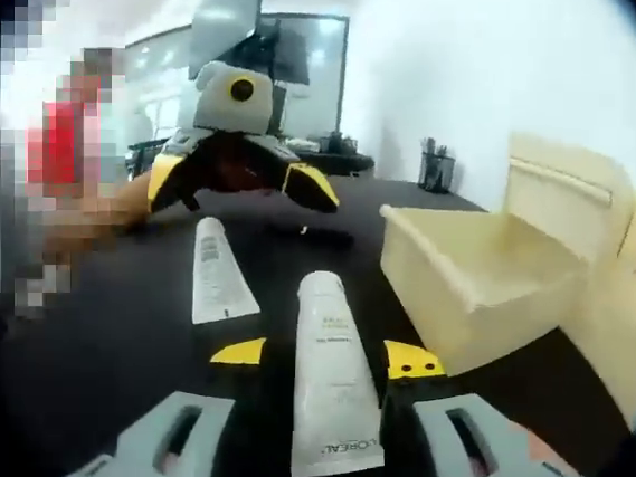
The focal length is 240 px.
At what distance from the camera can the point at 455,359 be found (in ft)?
0.304

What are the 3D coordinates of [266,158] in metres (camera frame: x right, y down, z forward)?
(-0.048, -0.074, 0.205)

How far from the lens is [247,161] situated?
214 millimetres

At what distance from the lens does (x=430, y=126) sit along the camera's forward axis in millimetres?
658

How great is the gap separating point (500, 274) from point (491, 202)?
0.335 meters

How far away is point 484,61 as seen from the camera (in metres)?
0.342

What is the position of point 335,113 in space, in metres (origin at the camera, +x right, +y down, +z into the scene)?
(0.174, -1.287, 2.188)

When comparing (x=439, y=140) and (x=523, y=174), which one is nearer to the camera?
(x=523, y=174)

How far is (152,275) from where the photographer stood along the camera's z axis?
16.6 cm

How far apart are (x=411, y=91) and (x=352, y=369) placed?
39.01 inches

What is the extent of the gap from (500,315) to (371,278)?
0.116 meters

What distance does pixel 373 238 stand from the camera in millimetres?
263

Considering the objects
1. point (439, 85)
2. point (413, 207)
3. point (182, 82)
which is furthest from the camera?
point (182, 82)

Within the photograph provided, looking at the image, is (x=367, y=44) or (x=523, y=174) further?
(x=367, y=44)

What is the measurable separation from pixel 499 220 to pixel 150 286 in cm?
33.2

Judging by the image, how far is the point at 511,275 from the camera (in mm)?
182

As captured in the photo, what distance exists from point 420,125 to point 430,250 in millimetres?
796

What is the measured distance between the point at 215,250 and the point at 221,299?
0.046 m

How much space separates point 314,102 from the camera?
213.3 centimetres

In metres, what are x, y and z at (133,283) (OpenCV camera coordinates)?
(-0.155, 0.038, 0.152)

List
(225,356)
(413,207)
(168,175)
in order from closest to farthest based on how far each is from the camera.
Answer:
(225,356)
(168,175)
(413,207)

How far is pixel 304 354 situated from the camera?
9.2 cm

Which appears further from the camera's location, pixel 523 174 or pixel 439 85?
pixel 439 85
